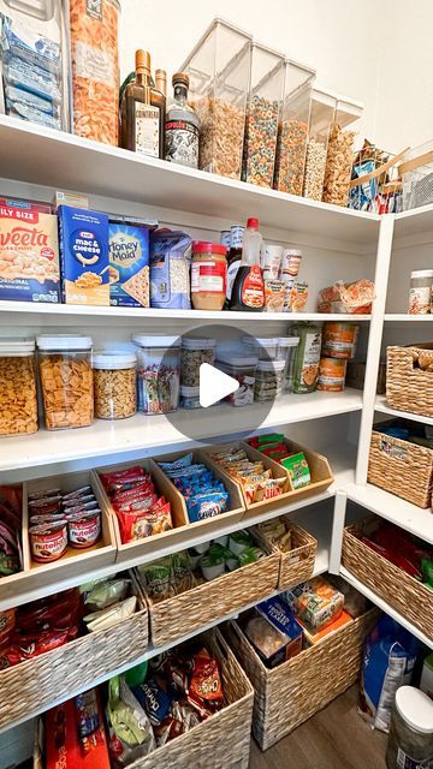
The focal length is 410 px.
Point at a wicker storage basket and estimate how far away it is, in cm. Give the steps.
Position in the image: (300, 678)
Edge pixels: (254, 707), (377, 615)
Span in pixels = sqrt((377 - 254)**2 + (707 - 615)**2) = 154 px
Actual span ~ 35.0 cm
Distance = focal length * actual span / span in pixels = 410 * 35.0 / 154 = 93.2 cm
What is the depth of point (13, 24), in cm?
51.4
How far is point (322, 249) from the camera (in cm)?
109.6
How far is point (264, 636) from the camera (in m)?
0.94
